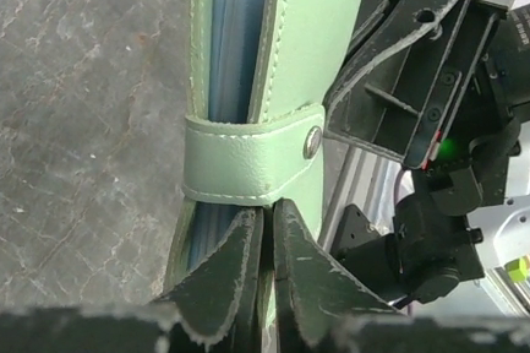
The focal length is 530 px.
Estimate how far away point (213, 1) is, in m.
0.12
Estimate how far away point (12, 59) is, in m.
0.37
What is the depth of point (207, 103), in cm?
13.2
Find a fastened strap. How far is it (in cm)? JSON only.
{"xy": [246, 161], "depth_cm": 13.1}
